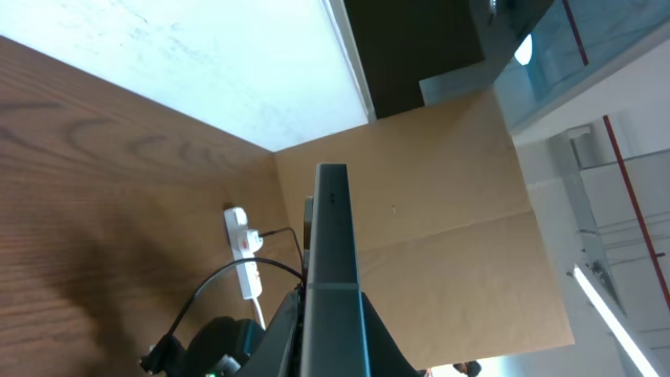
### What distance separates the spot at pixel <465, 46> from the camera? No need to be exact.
It's about 1078 mm away.

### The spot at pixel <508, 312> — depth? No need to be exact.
Estimated at 1025 mm.

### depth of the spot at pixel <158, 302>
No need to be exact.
Roughly 512 mm from the viewpoint.

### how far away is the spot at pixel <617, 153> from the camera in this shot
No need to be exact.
It's 2877 mm away.

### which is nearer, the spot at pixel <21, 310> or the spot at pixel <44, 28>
Pretty sure it's the spot at pixel <21, 310>.

